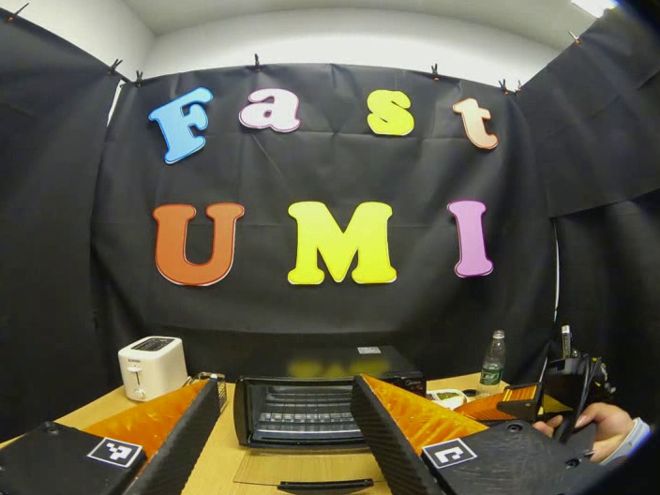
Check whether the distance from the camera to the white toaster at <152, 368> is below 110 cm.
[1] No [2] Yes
2

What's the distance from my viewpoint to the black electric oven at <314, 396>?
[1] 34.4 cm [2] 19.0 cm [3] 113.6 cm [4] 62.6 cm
4

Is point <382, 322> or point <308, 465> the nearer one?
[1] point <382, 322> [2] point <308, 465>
2

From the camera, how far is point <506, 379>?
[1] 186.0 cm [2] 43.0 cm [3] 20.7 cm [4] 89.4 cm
4

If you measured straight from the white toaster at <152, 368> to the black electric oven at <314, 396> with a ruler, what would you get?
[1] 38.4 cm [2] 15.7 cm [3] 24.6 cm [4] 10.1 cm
1

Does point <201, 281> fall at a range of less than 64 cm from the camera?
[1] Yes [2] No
2

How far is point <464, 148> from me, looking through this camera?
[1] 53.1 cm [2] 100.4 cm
2

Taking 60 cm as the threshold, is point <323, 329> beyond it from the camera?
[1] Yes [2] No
1

